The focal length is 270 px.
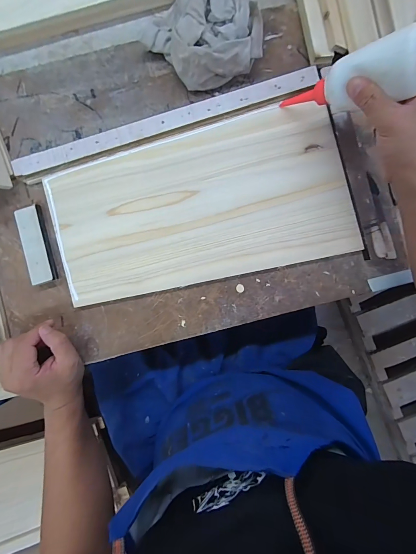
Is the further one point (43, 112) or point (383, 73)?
point (43, 112)

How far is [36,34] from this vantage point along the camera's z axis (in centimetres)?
42.3

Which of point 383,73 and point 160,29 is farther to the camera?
point 160,29

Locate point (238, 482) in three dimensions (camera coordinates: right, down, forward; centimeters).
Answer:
(3.1, 20.5, 27.4)

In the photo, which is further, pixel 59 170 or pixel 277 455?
pixel 59 170

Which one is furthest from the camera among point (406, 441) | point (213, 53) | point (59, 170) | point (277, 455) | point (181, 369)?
point (406, 441)

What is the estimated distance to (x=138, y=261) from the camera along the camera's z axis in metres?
0.401

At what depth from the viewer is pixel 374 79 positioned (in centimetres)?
29.2

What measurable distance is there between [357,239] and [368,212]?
40 millimetres

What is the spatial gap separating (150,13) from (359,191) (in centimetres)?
41.9

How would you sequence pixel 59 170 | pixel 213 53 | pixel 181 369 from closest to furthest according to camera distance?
pixel 213 53, pixel 59 170, pixel 181 369

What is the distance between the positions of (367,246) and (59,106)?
498mm

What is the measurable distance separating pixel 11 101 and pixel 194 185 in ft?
1.006

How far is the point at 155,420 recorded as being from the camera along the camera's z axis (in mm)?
484

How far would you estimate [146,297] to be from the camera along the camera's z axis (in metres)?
0.409

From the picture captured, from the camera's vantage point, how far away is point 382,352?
1018 millimetres

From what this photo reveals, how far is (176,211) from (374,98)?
10.55 inches

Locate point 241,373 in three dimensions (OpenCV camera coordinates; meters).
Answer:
(0.058, 0.164, 0.469)

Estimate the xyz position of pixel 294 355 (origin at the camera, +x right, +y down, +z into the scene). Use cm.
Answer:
(15.8, 14.4, 50.1)

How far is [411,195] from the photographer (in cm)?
31.1

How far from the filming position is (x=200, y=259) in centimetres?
39.7

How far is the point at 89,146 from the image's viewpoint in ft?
1.307

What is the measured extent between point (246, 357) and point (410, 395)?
0.865 m
